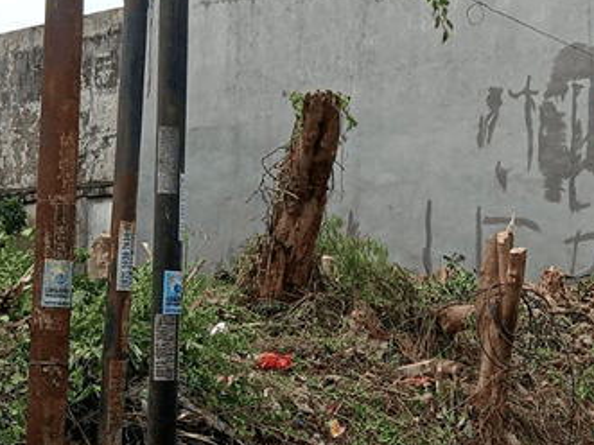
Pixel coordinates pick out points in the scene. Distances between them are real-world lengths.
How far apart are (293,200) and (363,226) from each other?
13.0 metres

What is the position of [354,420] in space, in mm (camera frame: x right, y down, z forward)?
(434, 1496, 10064)

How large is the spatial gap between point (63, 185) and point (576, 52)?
1601cm

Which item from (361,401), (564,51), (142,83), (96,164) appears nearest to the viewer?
(142,83)

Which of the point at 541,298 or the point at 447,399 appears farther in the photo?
the point at 541,298

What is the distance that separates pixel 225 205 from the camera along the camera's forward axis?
1084 inches

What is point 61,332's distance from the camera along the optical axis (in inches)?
276

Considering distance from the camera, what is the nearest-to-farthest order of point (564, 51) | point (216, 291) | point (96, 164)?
point (216, 291)
point (564, 51)
point (96, 164)

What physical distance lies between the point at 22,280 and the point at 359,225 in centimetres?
1477

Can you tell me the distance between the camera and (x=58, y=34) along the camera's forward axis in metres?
6.96

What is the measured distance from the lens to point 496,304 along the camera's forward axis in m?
10.7

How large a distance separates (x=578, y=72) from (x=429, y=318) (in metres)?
10.4

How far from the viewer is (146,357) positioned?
9472 millimetres

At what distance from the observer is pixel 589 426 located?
37.4ft

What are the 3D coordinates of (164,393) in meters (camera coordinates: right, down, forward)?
(-0.70, 0.92, 7.34)

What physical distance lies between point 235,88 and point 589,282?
13.6m

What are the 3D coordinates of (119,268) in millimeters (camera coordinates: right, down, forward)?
(-956, 251, 7519)

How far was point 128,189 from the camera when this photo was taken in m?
8.00

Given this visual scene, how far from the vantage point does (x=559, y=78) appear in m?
22.0

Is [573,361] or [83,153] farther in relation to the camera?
[83,153]

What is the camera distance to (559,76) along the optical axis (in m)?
22.0

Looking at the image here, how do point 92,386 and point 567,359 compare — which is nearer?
point 92,386

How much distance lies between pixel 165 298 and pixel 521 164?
1583cm
